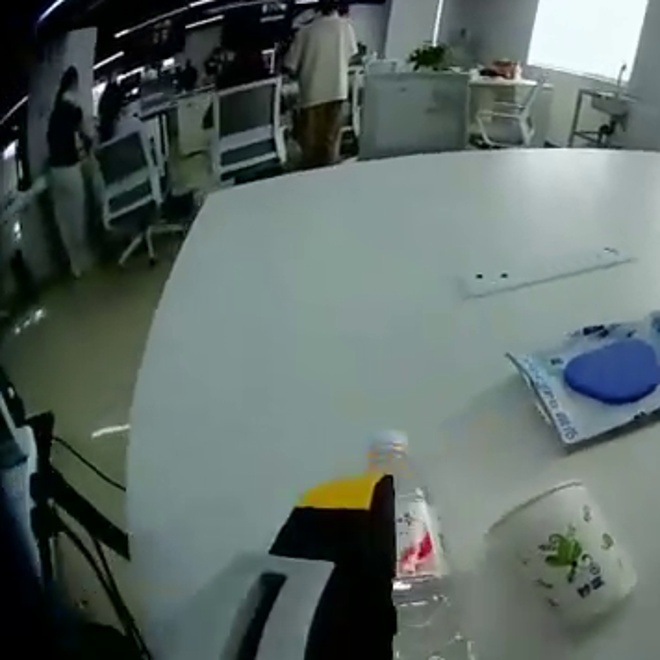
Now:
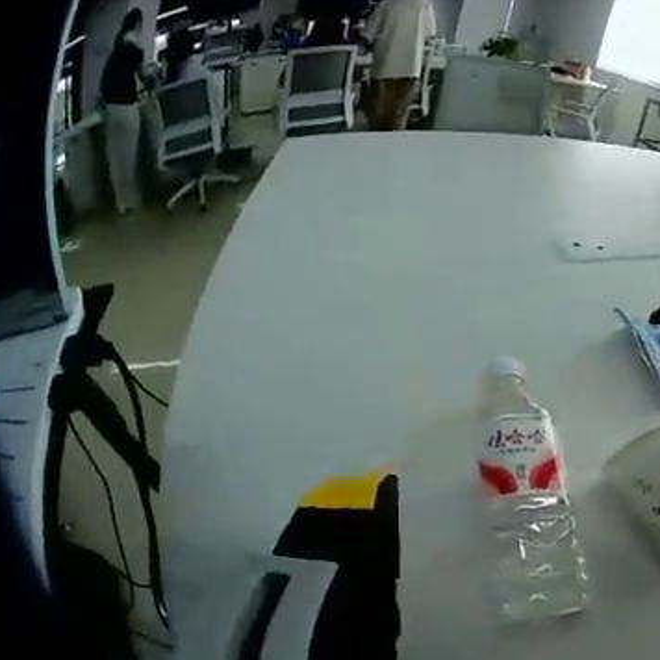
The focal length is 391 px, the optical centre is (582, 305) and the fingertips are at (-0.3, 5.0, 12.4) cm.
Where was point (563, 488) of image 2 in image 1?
[438, 567]
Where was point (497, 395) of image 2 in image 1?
[383, 469]
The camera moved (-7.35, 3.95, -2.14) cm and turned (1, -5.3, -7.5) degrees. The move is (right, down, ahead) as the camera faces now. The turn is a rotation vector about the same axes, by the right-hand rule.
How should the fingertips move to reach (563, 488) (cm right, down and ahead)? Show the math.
Match in image 1: (438, 567)
Lens distortion: too large to triangulate
Estimated depth: about 19.9 cm
Right of the camera: about -1.1 cm
Down from the camera: about 10.1 cm
Offset = (right, down, depth) - fingertips = (-1.1, 10.1, 19.9) - (-0.3, 5.0, 12.4) = (-0.8, 5.1, 7.5) cm
Between the fingers? no
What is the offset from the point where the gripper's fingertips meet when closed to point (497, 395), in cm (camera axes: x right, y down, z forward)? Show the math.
Match in image 1: (383, 469)
Lens distortion: too large to triangulate
Estimated depth: about 24.9 cm
Right of the camera: about -5.6 cm
Down from the camera: about 5.9 cm
Offset = (right, down, depth) - fingertips = (-5.6, 5.9, 24.9) - (-0.3, 5.0, 12.4) = (-5.3, 0.9, 12.5) cm
Between the fingers? no
